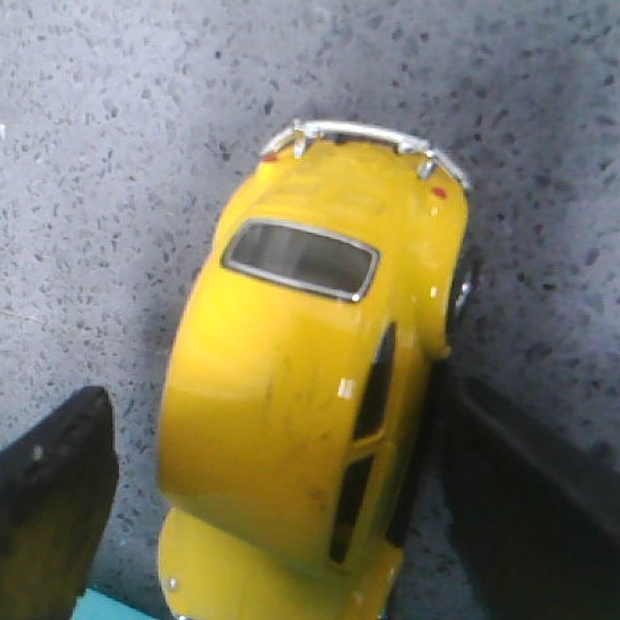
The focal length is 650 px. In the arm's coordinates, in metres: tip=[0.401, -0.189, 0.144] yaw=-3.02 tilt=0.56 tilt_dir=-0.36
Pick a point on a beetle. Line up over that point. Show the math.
Beetle: pixel (302, 382)
Going straight down, the gripper lands at: (272, 461)
Gap right in the picture: about 0.009 m
Gap up in the picture: about 0.019 m
Picture right, in the arm's axes = (cos(yaw), sin(yaw)) = (cos(-3.02), sin(-3.02)) = (-0.993, -0.121)
Picture up, in the arm's axes = (-sin(yaw), cos(yaw)) = (0.121, -0.993)
Move = gap right * picture right + gap up * picture up = 0.009 * (-0.993, -0.121) + 0.019 * (0.121, -0.993) = (-0.007, -0.020) m
Goal = tip + move = (0.401, -0.189) + (-0.007, -0.020) = (0.394, -0.209) m
Length of the move = sqrt((-0.007)^2 + (-0.020)^2) = 0.021 m
Lined up to begin with (within 0.02 m)? 0.021 >= 0.02, so no
